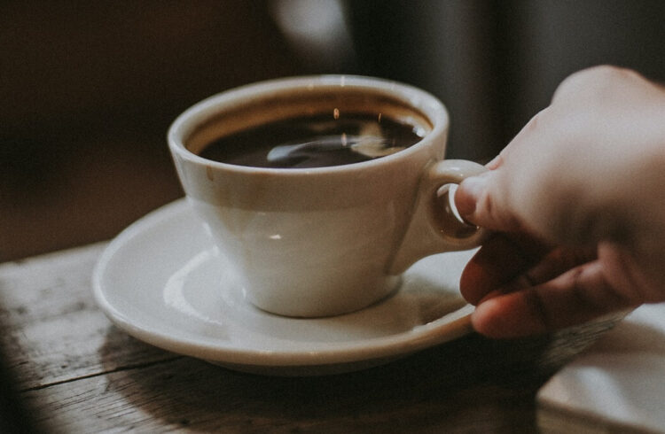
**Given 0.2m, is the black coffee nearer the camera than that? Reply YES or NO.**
NO

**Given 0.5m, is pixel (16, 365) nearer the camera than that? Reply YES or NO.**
YES

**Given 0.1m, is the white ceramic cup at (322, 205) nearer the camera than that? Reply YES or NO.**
NO

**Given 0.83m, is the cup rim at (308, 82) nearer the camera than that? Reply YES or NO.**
YES

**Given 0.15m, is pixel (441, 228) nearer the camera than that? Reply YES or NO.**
NO

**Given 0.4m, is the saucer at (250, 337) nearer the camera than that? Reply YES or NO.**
YES

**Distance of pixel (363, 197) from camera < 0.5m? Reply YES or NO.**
YES

